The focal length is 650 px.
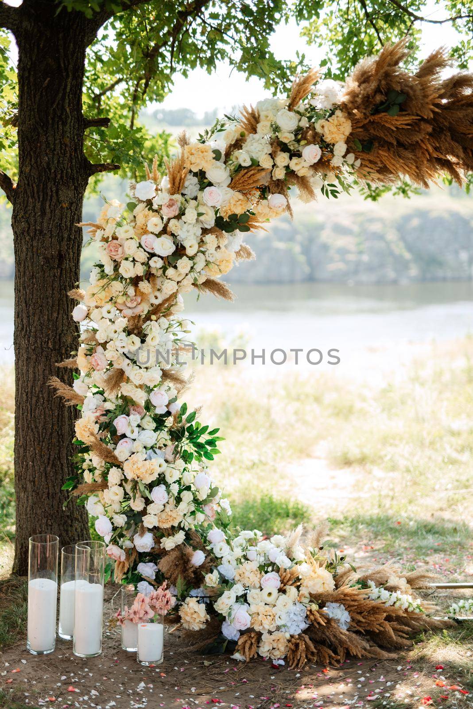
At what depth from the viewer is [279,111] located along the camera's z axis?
9.82 feet

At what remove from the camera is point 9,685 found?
2.68 metres

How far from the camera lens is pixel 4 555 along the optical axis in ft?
14.2

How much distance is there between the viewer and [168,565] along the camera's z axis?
3.12m

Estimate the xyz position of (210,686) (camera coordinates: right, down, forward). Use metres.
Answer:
(-0.12, 1.48, 2.88)

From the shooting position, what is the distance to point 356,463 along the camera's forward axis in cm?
693

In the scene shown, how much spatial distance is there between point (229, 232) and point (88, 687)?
7.05 feet

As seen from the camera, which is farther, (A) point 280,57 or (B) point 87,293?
(A) point 280,57

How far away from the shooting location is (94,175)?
18.3 feet

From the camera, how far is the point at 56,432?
3.72 metres

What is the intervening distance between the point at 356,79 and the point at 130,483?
215 centimetres

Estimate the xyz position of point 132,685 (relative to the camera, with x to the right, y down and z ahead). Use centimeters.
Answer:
(-45, 144, 282)

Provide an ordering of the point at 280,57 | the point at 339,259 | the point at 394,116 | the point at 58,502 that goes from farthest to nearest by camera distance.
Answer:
the point at 339,259 → the point at 280,57 → the point at 58,502 → the point at 394,116

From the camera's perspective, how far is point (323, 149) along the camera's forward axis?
310cm

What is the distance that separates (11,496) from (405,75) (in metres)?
4.54

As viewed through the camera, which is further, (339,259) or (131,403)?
(339,259)

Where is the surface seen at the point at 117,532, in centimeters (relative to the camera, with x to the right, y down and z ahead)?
(-58, 87, 316)

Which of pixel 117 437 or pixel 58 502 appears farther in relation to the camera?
pixel 58 502

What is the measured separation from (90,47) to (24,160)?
68.7 inches

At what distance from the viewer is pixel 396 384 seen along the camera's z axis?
9.73 meters

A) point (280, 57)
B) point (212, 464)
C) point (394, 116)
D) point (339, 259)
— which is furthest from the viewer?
point (339, 259)

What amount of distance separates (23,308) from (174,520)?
1510mm

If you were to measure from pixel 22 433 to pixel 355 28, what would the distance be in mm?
3728
